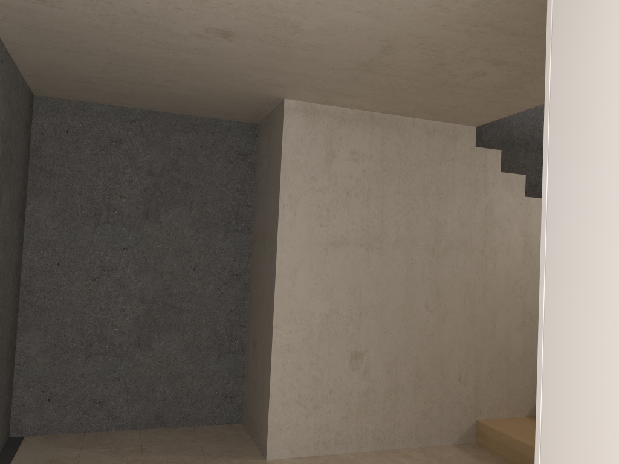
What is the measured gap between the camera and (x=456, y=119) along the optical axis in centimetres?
409

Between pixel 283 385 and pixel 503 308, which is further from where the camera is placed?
pixel 503 308

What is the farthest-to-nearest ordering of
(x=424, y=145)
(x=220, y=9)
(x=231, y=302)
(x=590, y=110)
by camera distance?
(x=231, y=302) → (x=424, y=145) → (x=220, y=9) → (x=590, y=110)

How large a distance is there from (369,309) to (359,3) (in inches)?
89.1

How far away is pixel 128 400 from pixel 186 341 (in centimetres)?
61

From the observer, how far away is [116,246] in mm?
4135

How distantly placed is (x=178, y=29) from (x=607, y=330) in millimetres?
2310

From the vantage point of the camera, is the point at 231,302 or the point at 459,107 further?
the point at 231,302

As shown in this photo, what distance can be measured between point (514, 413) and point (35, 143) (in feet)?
14.0

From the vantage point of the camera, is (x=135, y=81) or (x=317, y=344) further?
(x=317, y=344)

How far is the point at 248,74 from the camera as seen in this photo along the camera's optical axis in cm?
329

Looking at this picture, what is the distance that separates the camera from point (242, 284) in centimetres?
444

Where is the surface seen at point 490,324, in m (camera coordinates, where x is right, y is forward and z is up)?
(1.45, 4.28, -0.74)

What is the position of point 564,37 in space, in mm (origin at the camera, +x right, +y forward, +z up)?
(697, 1467, 534)

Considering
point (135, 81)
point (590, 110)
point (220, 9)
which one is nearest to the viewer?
point (590, 110)

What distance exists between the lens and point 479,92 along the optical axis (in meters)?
3.43

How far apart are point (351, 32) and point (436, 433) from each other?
301 centimetres

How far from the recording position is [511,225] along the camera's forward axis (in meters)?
4.38

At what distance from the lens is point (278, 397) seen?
12.1ft

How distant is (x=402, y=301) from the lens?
13.2 ft

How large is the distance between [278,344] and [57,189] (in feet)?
6.63

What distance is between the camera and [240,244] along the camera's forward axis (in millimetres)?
4450

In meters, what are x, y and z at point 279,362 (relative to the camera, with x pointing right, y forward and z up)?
(-0.21, 3.70, -0.90)
